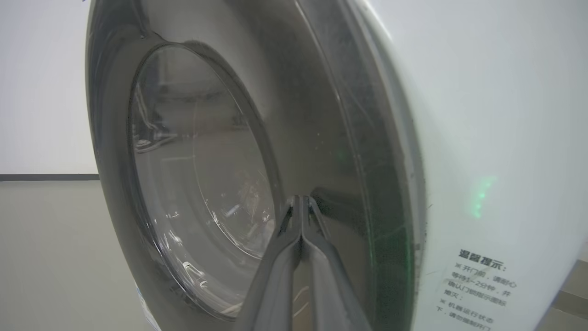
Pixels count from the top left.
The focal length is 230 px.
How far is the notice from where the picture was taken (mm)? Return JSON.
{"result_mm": 108}
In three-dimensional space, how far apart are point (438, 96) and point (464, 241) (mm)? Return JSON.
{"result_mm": 72}
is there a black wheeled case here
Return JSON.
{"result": false}
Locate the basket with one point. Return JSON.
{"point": null}
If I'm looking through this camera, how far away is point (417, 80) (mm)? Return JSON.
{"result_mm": 104}
